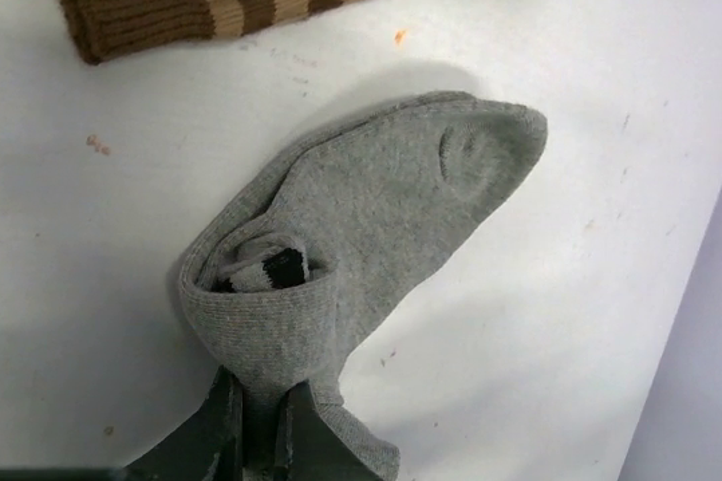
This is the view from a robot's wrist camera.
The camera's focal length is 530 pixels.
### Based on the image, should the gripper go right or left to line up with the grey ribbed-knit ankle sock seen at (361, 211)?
right

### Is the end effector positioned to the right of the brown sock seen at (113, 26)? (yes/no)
yes

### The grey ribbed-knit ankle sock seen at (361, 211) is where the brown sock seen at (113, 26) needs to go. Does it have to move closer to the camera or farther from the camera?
farther

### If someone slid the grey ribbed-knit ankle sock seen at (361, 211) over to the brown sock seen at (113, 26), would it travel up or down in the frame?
up

